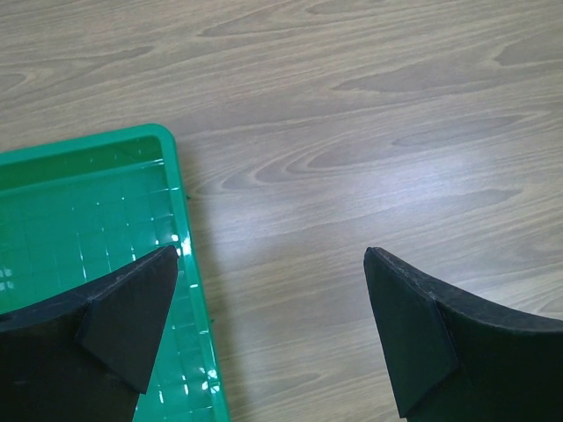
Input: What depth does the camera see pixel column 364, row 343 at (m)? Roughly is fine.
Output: 0.35
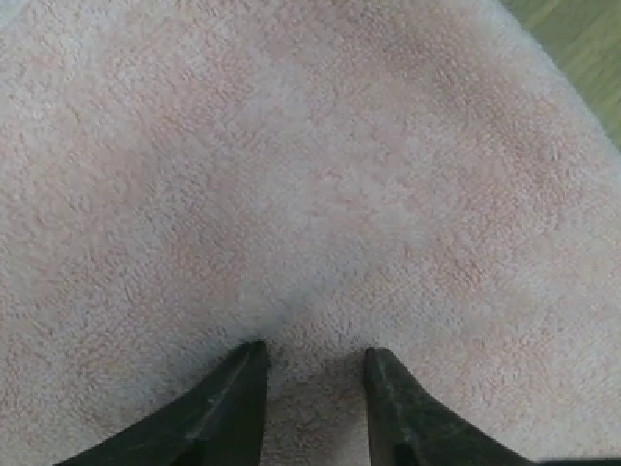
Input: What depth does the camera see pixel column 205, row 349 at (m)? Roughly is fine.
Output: 0.14
